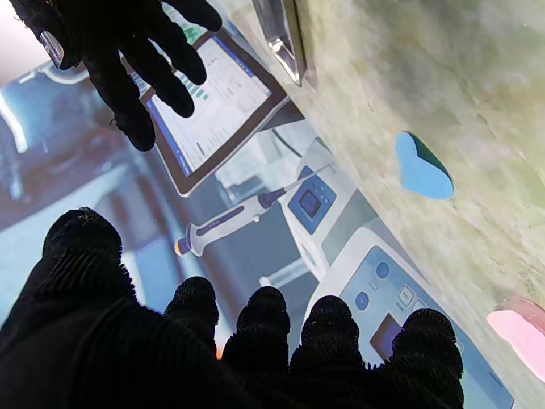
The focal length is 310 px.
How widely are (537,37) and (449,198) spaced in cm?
15.9

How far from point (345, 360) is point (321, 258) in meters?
0.530

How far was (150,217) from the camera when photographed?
745mm

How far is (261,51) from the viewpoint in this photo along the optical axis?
0.574 m

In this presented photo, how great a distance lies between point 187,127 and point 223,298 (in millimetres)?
457

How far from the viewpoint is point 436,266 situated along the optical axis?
1.279ft

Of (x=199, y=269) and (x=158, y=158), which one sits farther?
(x=158, y=158)

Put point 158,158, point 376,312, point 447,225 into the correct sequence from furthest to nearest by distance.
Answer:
point 158,158, point 376,312, point 447,225

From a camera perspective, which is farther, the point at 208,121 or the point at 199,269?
the point at 208,121

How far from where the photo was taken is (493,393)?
0.521 m

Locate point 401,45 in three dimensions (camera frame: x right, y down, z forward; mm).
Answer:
(90, -111, 223)

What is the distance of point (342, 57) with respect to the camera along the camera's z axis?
308 mm

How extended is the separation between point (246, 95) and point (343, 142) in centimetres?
45.5

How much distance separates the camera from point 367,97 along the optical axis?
1.017ft

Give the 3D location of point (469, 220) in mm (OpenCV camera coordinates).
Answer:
(164, 14, 270)

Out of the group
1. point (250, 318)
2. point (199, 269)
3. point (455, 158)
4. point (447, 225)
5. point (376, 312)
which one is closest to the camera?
point (250, 318)

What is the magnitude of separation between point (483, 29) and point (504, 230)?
0.475 feet

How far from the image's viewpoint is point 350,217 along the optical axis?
0.654 metres

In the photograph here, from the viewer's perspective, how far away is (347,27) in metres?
0.269

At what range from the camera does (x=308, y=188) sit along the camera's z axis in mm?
691

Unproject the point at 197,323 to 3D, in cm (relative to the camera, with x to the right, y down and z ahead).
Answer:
(-3.2, 5.0, 12.9)

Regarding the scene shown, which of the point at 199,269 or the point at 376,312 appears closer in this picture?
the point at 376,312

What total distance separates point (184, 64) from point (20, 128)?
100.8cm
